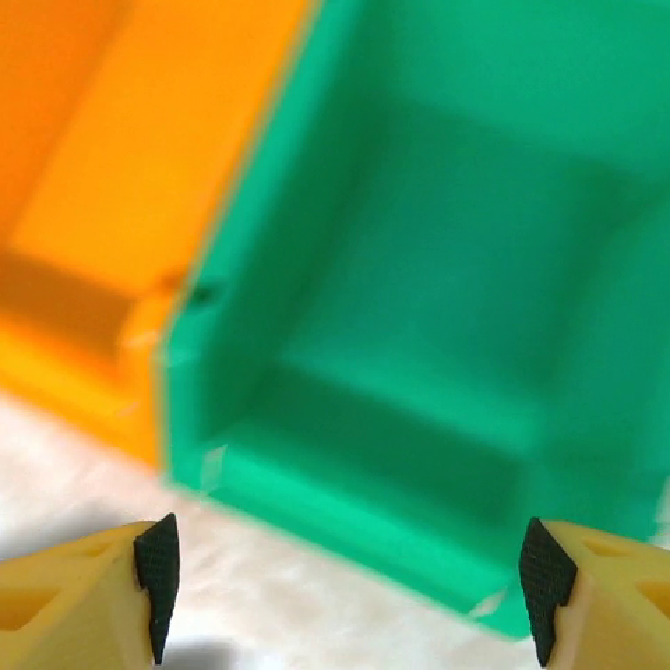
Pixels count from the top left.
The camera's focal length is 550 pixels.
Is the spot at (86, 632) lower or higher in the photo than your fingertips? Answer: lower
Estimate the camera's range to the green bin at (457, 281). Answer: approx. 206 mm
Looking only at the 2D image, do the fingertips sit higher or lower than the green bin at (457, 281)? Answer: lower
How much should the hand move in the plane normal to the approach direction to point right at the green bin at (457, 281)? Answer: 42 mm right, 3 mm up
